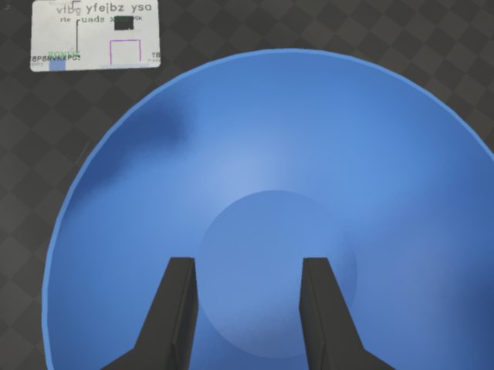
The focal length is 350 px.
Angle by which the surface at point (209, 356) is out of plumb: 59°
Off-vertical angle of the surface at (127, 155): 16°
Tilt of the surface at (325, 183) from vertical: 59°
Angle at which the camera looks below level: 78°
